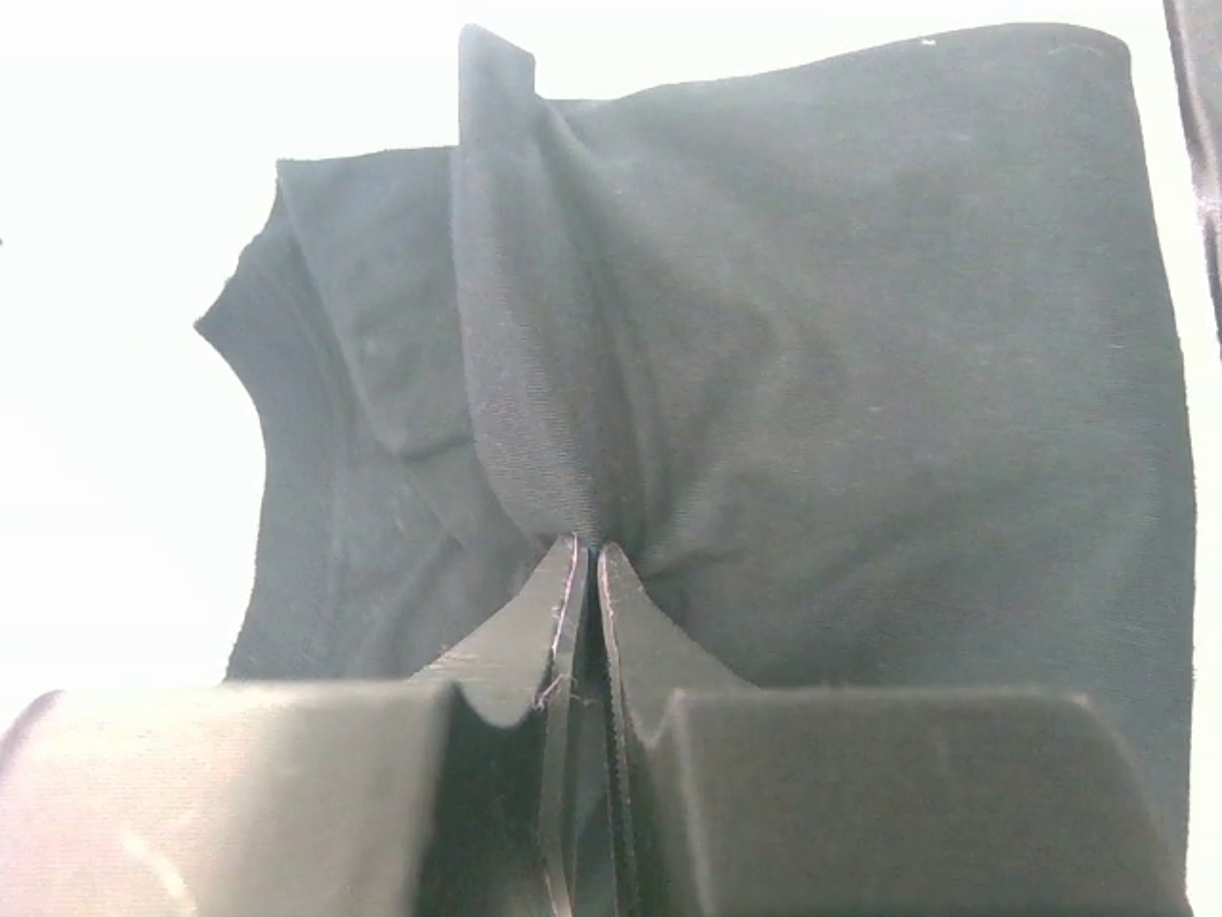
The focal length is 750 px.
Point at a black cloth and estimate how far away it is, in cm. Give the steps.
Pixel: (816, 335)
Endpoints: (266, 439), (1186, 439)
Span in the image = 1186 - 266 = 920 px
Actual span ≈ 24.2 cm
Distance = focal length * actual span / span in the image = 750 * 24.2 / 920 = 19.7 cm
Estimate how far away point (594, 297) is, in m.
0.183
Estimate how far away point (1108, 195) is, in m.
0.173
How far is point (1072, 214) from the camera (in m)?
0.175
